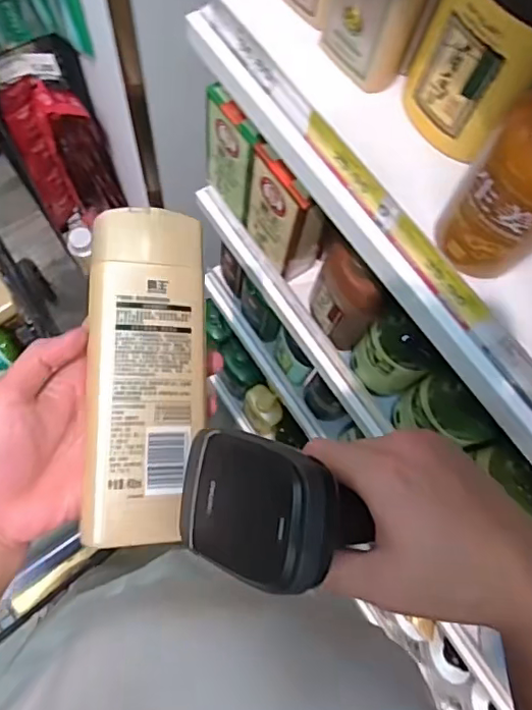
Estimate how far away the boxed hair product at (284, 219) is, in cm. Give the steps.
Edge pixels: (253, 158), (319, 250)
Physical span ~ 13.3 cm
Span in pixels = sqrt((319 - 253)**2 + (250 - 158)**2) = 113 px
Focal length ~ 570 px
Depth = focal length * physical span / span in pixels = 570 * 13.3 / 113 = 67.1 cm
